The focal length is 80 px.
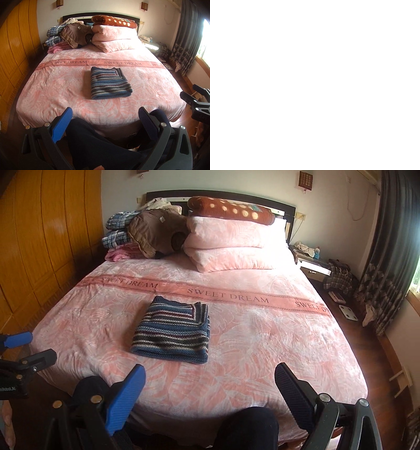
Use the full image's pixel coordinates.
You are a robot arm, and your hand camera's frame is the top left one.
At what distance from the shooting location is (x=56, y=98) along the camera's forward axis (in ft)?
1.50

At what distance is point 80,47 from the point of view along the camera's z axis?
0.97 m

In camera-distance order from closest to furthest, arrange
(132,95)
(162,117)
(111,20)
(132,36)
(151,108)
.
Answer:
1. (162,117)
2. (151,108)
3. (132,95)
4. (111,20)
5. (132,36)

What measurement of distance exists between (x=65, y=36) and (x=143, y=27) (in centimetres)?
202.9

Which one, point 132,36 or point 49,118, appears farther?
point 132,36

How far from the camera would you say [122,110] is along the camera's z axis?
0.45m

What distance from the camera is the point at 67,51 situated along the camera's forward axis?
36.02 inches

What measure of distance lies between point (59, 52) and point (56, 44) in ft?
0.52

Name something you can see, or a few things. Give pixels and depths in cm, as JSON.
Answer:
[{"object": "pink bed", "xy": [52, 83], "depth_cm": 53.7}]

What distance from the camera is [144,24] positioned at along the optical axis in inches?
60.99

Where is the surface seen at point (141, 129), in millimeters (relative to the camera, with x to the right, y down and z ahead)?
(265, 323, 488)

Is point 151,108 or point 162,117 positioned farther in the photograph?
point 151,108

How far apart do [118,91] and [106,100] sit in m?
0.09

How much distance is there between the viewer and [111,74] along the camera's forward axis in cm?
56.3

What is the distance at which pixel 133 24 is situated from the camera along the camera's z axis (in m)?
0.81

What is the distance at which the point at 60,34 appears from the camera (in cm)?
78.4

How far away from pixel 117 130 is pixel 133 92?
0.29 meters

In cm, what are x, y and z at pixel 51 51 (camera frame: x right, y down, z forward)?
(-80.9, -51.1, 92.5)
